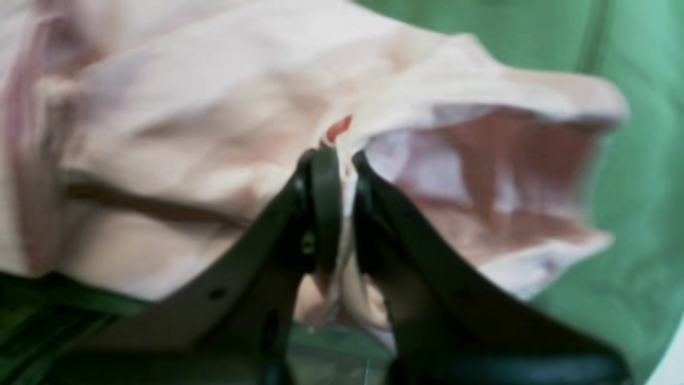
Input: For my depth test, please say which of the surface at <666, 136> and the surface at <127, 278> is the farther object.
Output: The surface at <666, 136>
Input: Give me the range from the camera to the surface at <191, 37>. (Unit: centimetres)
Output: Roughly 14.3 centimeters
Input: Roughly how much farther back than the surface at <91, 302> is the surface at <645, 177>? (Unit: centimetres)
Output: Roughly 7.5 centimeters
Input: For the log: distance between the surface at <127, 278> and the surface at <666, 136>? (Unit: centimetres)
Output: Roughly 37.0 centimeters
